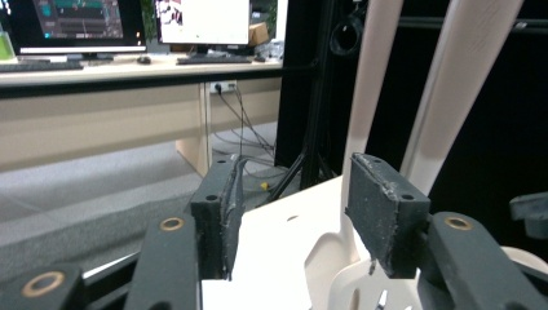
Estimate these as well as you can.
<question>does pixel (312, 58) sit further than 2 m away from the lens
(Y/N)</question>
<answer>N.</answer>
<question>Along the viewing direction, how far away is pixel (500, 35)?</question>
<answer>0.13 m.</answer>
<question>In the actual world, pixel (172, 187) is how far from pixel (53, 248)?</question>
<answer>0.63 m.</answer>
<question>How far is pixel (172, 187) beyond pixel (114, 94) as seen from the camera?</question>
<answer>0.39 m.</answer>
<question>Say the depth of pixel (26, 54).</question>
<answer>1.34 m.</answer>
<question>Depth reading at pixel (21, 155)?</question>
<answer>1.20 m.</answer>
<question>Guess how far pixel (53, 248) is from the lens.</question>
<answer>1.22 m.</answer>
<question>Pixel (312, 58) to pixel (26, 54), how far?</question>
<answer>1.38 m.</answer>
